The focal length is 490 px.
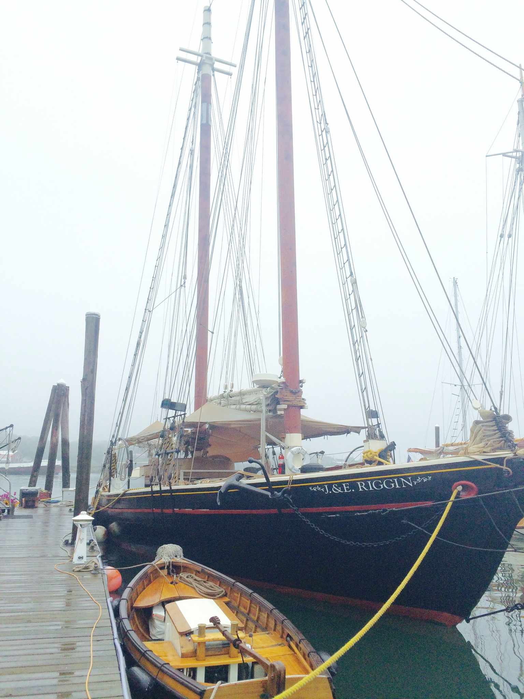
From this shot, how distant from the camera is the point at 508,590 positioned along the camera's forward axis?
12438 mm

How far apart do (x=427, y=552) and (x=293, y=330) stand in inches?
231

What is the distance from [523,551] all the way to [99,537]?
1474 centimetres

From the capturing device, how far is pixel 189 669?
204 inches

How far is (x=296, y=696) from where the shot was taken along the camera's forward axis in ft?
15.4

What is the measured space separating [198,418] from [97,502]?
296 inches

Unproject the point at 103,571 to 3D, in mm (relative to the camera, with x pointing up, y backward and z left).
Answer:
(-3574, -7824, 2548)

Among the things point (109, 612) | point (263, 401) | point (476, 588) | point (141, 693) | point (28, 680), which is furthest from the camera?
point (263, 401)

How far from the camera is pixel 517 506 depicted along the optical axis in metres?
7.34

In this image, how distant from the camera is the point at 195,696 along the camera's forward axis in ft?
15.1

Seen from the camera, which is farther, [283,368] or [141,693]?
[283,368]

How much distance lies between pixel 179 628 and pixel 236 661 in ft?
2.83

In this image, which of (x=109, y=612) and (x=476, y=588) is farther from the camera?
(x=476, y=588)

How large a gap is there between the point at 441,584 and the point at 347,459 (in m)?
2.84

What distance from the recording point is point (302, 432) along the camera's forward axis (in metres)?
15.3

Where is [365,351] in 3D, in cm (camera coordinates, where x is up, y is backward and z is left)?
(-5, -1189, -252)

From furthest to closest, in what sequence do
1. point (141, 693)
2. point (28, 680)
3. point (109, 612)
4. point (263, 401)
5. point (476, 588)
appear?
point (263, 401) > point (476, 588) > point (109, 612) > point (141, 693) > point (28, 680)

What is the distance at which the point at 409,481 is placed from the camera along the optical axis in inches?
306

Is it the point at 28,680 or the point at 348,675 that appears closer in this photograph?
the point at 28,680

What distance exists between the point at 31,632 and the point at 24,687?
55.0 inches

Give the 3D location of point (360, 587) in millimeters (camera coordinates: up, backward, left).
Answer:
(-4192, -8586, -1731)

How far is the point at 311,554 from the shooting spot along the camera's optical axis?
891 centimetres

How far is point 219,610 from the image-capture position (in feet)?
20.4
